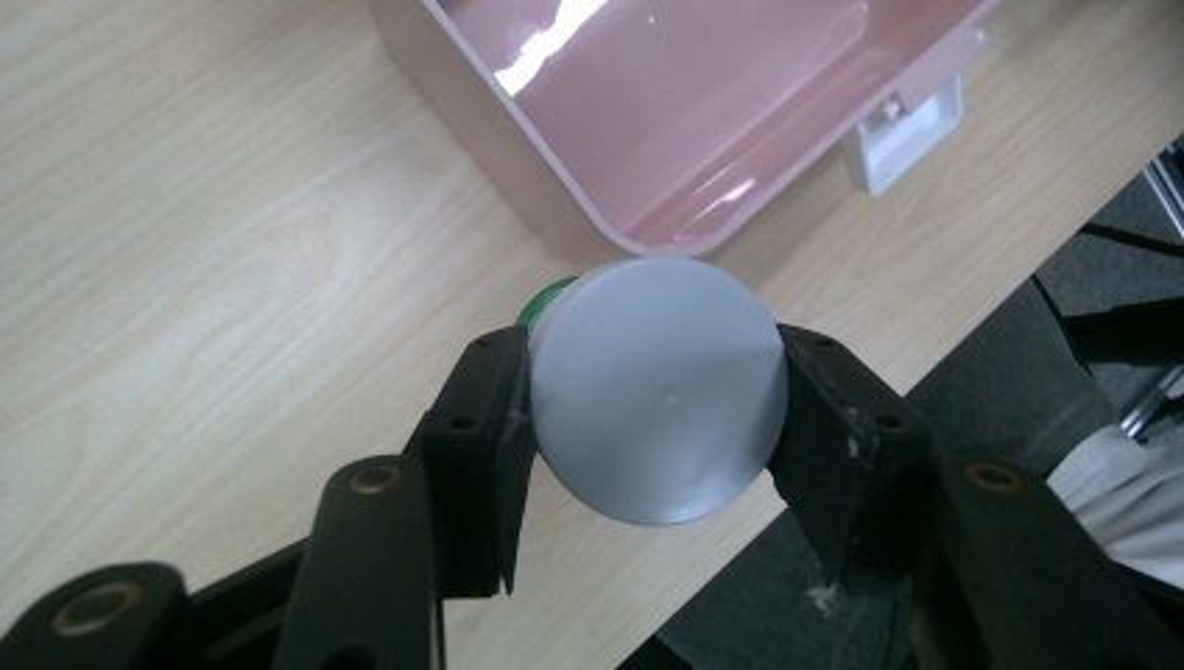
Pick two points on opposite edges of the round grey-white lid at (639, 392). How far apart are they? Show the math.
Real size ≈ 3.8 cm
Endpoints: (531, 392), (786, 392)
Size in pixels = 786 - 531 = 255 px
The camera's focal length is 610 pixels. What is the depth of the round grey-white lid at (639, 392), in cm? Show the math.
Distance = focal length · real size / size in pixels = 610 · 3.8 / 255 = 9.1 cm
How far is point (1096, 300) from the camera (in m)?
1.167
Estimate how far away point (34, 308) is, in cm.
24.0
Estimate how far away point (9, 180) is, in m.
0.235
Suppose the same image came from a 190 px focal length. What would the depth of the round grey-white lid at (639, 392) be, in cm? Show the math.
Distance = focal length · real size / size in pixels = 190 · 3.8 / 255 = 2.8 cm
